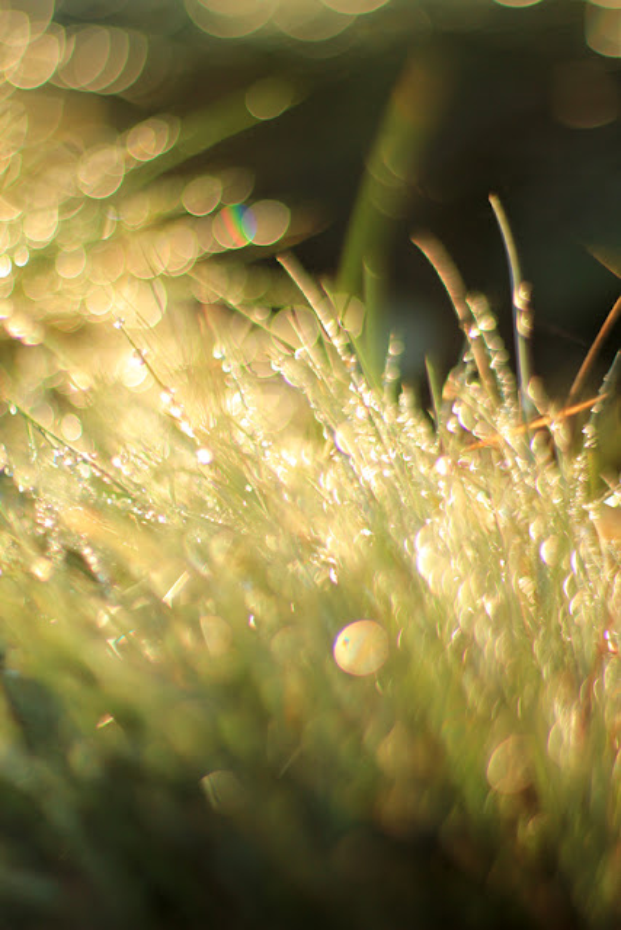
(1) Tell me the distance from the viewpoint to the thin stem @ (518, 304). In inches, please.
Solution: Roughly 7.0 in from the viewpoint.
